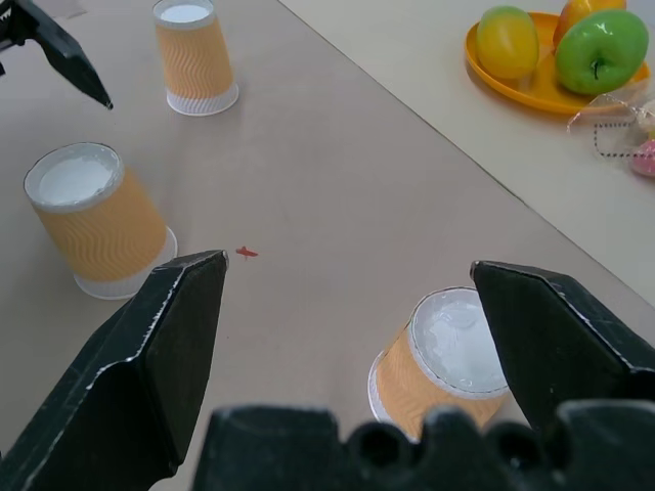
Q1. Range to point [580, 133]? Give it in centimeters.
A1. 40.0 cm.

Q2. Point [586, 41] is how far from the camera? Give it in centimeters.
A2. 39.4 cm.

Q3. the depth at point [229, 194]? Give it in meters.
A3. 0.339 m.

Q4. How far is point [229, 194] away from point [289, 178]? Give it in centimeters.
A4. 5.2 cm.

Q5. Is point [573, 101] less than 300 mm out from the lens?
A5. No.

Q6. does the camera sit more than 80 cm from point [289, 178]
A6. No.

